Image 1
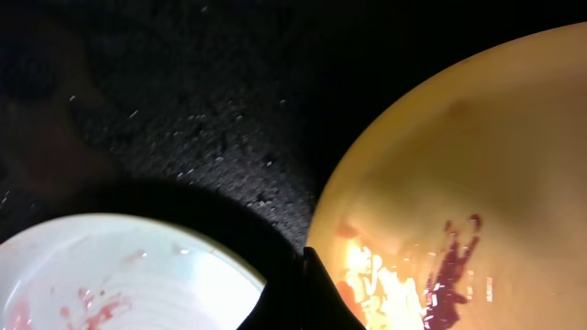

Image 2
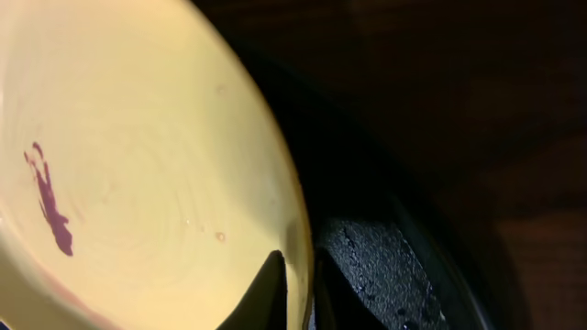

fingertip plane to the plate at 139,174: 27 millimetres.
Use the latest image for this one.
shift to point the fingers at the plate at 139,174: Left: 57 millimetres / up: 21 millimetres.
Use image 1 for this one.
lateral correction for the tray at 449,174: Right.
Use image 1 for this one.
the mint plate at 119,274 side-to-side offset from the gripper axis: Left: 79 millimetres.
